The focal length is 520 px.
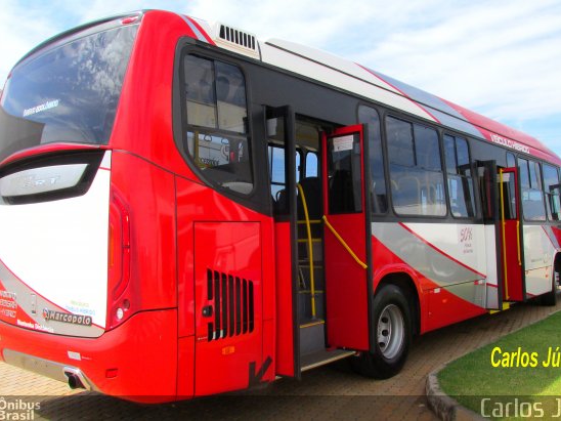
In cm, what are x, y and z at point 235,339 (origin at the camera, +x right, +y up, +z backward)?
(-34, -98, -394)

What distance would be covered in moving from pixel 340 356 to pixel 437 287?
2145mm

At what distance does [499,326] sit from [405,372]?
342 cm

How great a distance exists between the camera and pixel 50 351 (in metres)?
3.74

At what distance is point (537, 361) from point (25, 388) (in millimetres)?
5664

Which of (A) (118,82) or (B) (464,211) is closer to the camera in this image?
(A) (118,82)

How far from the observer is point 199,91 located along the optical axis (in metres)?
3.95

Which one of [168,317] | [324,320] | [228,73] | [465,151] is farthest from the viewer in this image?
[465,151]

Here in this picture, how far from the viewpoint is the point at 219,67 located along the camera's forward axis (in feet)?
13.5

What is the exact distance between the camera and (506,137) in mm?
9264

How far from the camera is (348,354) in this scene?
5199 mm

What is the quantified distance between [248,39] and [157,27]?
90 centimetres

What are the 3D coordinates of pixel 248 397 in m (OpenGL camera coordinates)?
(-0.32, -1.88, -5.19)

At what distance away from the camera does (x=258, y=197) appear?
167 inches

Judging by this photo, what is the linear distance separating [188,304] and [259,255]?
2.64 ft

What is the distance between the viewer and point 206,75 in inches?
158

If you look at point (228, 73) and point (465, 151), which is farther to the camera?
point (465, 151)

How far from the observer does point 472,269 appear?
748 cm

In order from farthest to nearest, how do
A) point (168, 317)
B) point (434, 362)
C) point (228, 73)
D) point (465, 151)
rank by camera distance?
1. point (465, 151)
2. point (434, 362)
3. point (228, 73)
4. point (168, 317)

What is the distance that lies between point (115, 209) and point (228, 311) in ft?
3.74

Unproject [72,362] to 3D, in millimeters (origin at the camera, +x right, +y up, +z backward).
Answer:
(-1426, -1038, -3571)

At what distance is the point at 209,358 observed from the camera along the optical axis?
3.73 meters
